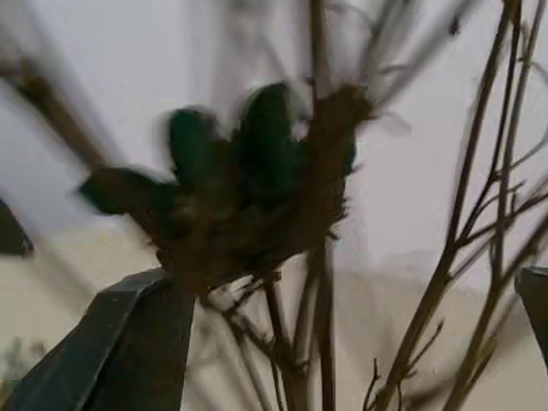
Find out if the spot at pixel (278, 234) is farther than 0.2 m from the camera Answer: nope
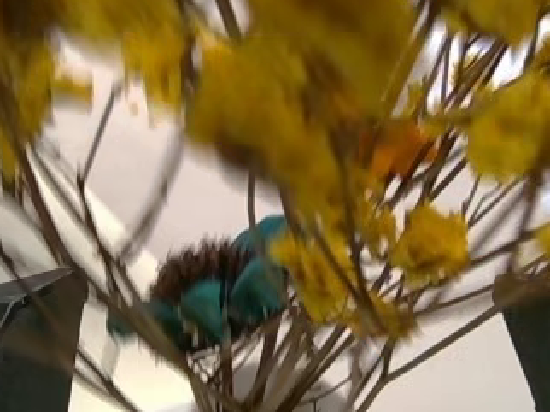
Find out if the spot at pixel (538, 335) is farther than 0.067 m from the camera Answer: yep
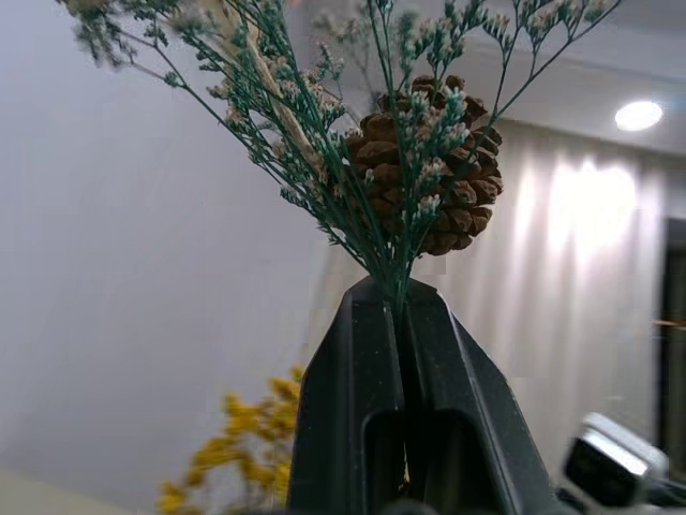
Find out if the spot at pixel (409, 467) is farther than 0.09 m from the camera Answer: nope
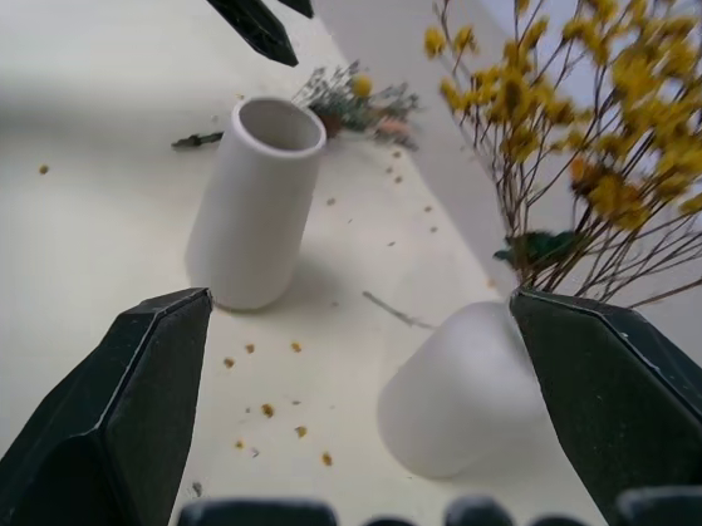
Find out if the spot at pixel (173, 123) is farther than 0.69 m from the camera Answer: nope
